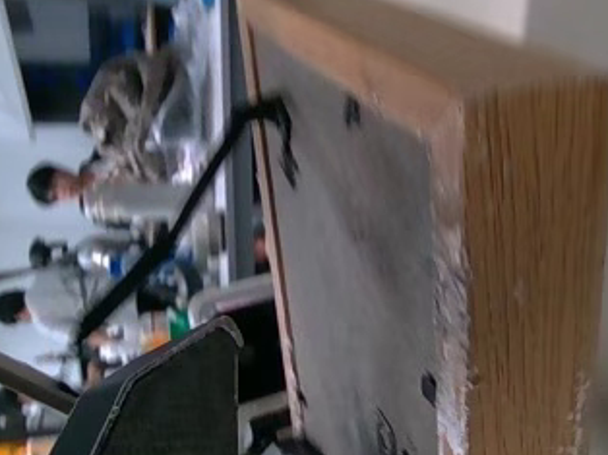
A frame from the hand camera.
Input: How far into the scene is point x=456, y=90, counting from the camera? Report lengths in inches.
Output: Approximately 3.6 in.
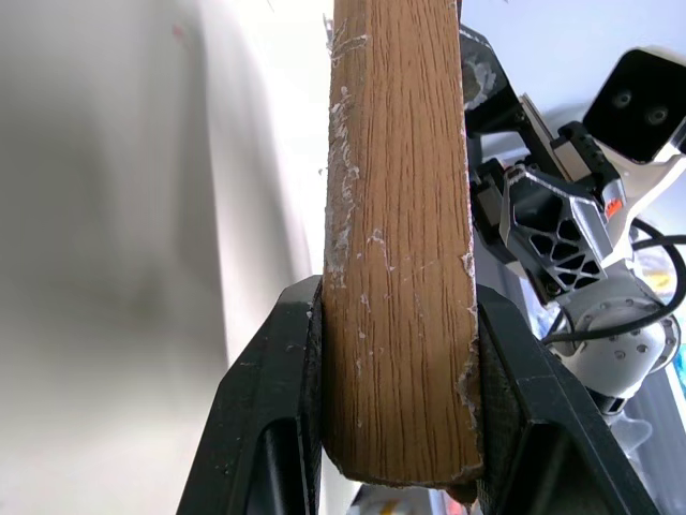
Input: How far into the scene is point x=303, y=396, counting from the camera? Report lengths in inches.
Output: Approximately 2.4 in.
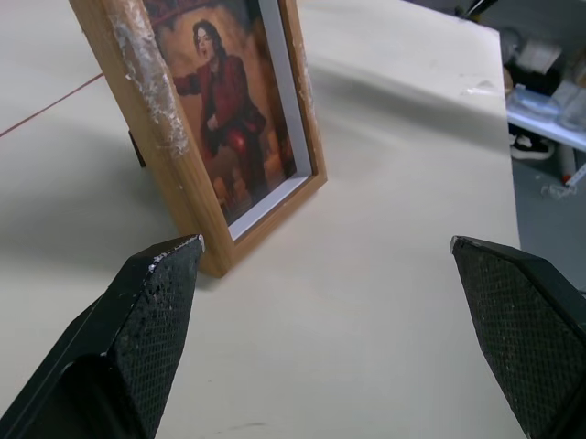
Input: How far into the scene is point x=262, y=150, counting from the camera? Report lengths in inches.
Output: Approximately 9.4 in.
